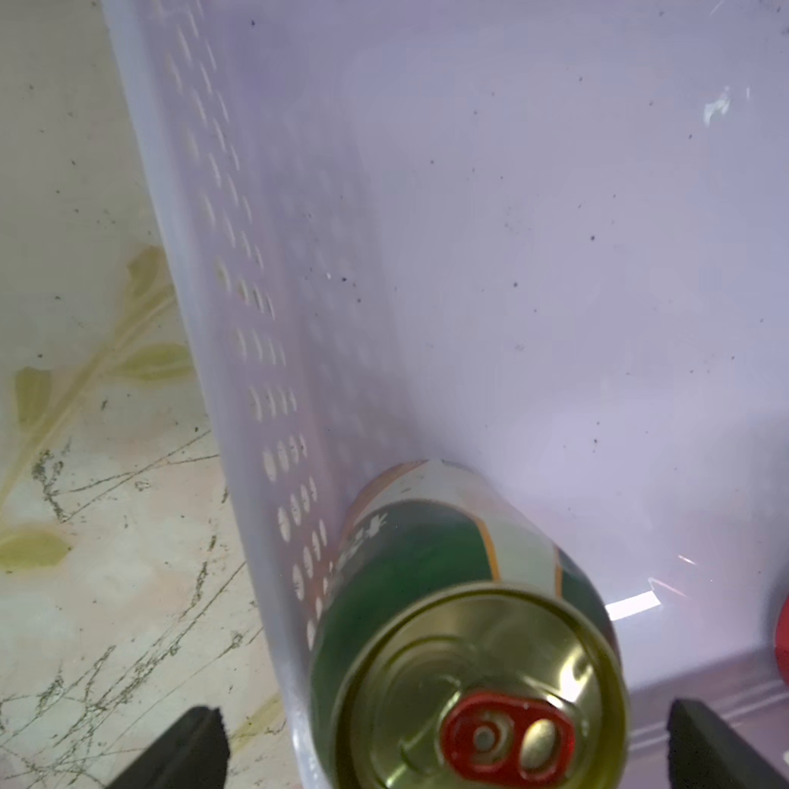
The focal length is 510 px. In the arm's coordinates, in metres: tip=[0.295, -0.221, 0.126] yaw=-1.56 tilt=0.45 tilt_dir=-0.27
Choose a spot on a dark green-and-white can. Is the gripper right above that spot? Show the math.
Dark green-and-white can: pixel (475, 711)
Spot straight below the gripper: (446, 733)
Gap right in the image ≈ 0.004 m
Gap up in the image ≈ 0.007 m
Image right, in the arm's axes = (cos(yaw), sin(yaw)) = (cos(-1.56), sin(-1.56)) = (0.011, -1.000)
Image up, in the arm's axes = (-sin(yaw), cos(yaw)) = (1.000, 0.011)
Move = gap right × image right + gap up × image up = 0.004 × (0.011, -1.000) + 0.007 × (1.000, 0.011) = (0.007, -0.004) m
Target = tip + move = (0.295, -0.221) + (0.007, -0.004) = (0.302, -0.225) m
Distance to move = √(0.007² + (-0.004)²) = 0.008 m
Lined up (within 0.02 m)? 0.008 < 0.02, so yes
